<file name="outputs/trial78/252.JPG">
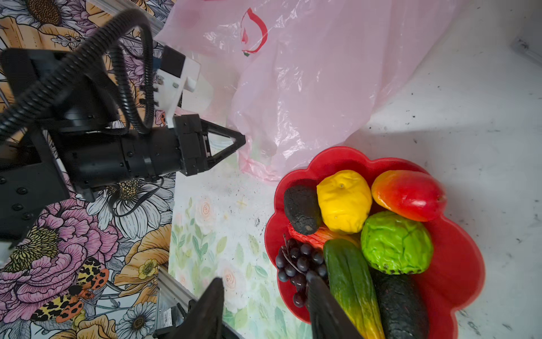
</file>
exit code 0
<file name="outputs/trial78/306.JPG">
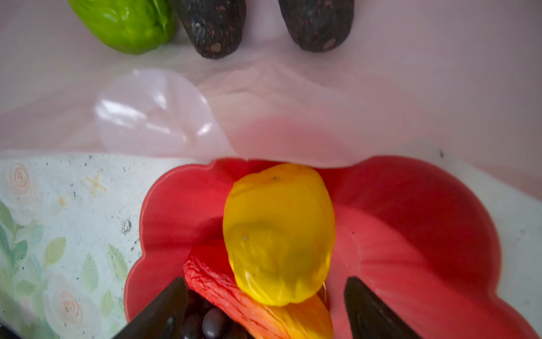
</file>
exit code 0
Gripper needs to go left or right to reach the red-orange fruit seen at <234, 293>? left
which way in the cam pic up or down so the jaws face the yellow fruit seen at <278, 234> up
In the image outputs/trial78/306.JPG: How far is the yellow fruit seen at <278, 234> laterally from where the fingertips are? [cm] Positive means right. 0.7
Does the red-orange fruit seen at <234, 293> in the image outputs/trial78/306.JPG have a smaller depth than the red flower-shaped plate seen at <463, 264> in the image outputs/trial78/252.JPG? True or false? true
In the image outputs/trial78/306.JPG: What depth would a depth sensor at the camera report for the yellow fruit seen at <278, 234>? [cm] 9.2
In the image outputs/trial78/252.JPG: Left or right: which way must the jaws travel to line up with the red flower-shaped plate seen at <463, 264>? right
